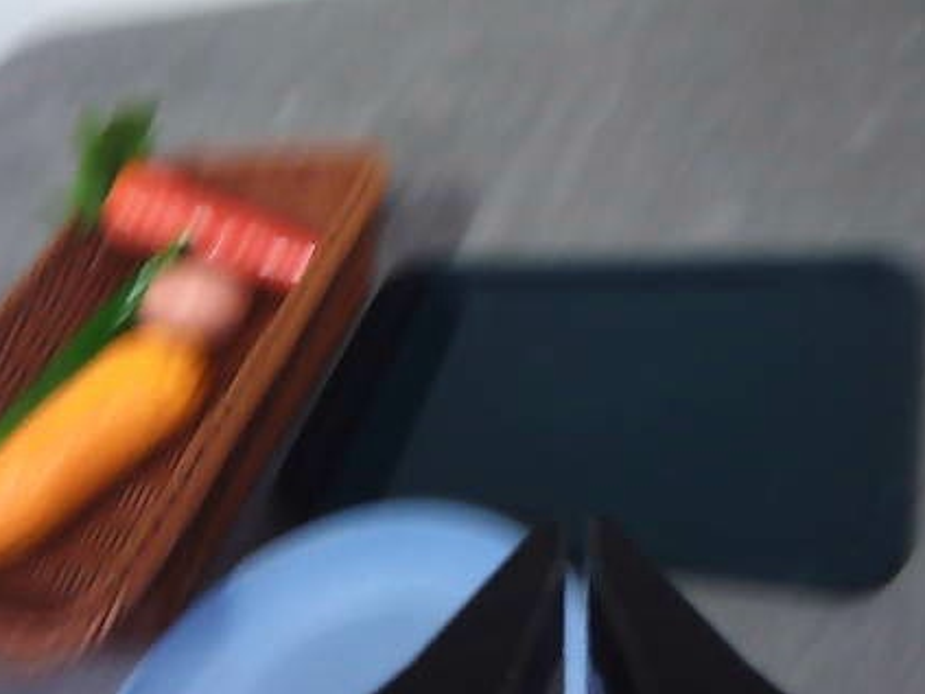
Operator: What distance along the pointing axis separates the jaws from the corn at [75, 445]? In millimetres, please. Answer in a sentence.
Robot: For the fingertips to be even with the corn at [75, 445], the arm must advance 286 millimetres.
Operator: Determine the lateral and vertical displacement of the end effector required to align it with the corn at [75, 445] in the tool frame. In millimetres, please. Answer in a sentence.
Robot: In the gripper's own frame, pointing the fingers straight at the corn at [75, 445] calls for a shift of 221 millimetres left and 145 millimetres down.
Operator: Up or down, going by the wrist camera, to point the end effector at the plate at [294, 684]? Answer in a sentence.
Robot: For pointing at the plate at [294, 684], the required shift in the wrist image is down.
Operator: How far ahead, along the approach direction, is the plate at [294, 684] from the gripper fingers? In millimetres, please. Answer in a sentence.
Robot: The gripper's remaining advance to be level with the plate at [294, 684] is 195 millimetres.
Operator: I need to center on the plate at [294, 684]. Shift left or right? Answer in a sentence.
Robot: To reach the plate at [294, 684], the hand has to go left.
